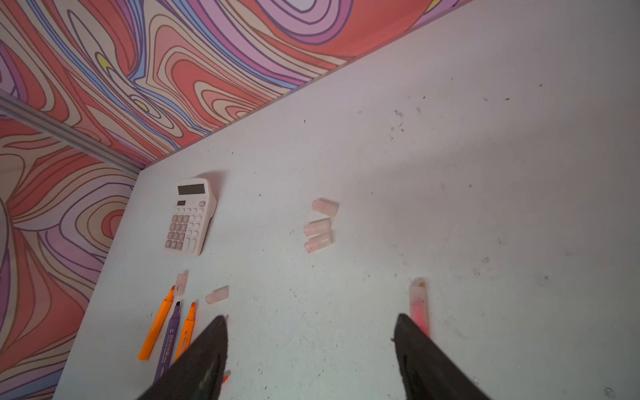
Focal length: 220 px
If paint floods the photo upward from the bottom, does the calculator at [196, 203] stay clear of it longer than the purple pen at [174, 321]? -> yes
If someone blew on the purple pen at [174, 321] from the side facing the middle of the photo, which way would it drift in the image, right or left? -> left
